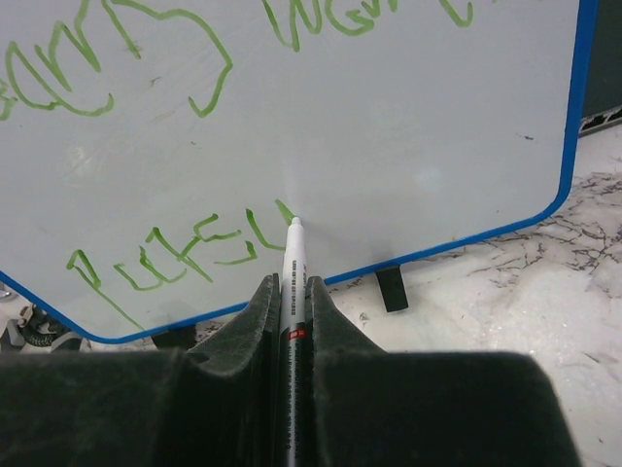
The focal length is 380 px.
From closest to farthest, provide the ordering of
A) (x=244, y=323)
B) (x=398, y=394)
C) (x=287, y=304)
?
(x=398, y=394) → (x=244, y=323) → (x=287, y=304)

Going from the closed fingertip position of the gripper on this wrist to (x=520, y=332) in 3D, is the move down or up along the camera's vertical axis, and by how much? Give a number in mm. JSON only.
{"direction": "down", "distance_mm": 32}

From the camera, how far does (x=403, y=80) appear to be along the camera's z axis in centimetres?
15.1

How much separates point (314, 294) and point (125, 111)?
0.10 meters

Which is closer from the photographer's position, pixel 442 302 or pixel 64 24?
pixel 64 24

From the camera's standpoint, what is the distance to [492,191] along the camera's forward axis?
0.626ft

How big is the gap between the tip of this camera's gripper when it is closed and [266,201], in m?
0.05

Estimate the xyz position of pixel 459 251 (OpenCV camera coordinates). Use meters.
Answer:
(0.088, 0.009, 0.230)

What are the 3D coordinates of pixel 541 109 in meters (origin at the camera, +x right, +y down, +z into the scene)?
(0.099, -0.055, 0.164)

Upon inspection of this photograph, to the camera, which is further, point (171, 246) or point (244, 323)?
point (171, 246)

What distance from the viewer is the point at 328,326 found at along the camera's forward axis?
0.10 meters

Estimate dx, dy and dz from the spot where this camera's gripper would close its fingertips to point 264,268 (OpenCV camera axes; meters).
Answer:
(-0.022, -0.002, 0.066)

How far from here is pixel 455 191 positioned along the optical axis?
19.0 cm

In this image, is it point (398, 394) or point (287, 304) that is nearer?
point (398, 394)

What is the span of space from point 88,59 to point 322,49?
85 millimetres

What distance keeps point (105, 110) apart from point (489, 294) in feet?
0.69

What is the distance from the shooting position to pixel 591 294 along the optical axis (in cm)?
20.2

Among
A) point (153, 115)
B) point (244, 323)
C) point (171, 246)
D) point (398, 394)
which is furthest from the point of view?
point (171, 246)

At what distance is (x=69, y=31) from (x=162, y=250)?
4.16 inches

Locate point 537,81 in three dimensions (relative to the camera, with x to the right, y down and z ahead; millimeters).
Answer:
(93, -64, 156)

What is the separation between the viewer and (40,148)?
6.24 inches

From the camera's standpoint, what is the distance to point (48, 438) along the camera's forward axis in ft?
0.10

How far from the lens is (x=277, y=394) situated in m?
0.10

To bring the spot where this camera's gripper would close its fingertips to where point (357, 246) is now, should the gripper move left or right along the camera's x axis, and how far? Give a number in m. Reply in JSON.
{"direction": "right", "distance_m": 0.029}

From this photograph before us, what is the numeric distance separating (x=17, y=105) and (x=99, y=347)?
0.634 feet

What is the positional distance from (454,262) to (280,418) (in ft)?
0.56

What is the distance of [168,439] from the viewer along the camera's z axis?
0.129 ft
